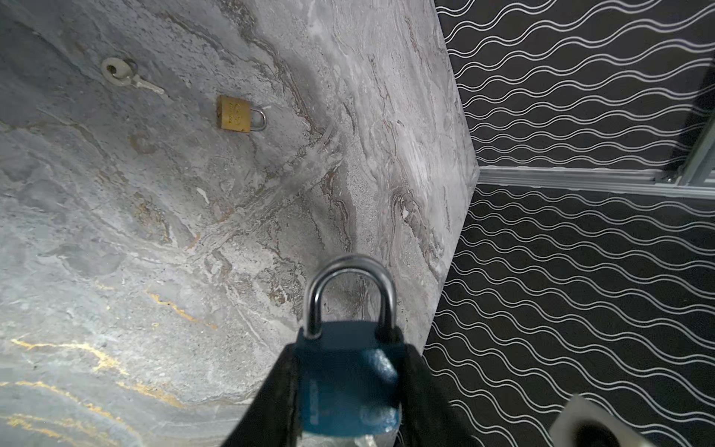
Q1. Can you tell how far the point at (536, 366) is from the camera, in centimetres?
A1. 50.9 cm.

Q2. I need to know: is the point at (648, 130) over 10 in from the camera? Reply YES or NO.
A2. YES.

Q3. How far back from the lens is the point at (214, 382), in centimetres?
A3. 23.4 cm.

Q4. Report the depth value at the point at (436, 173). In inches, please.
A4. 20.9 in.

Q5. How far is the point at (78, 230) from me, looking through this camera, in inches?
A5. 6.2 in.

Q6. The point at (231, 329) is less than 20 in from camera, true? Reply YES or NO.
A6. YES.

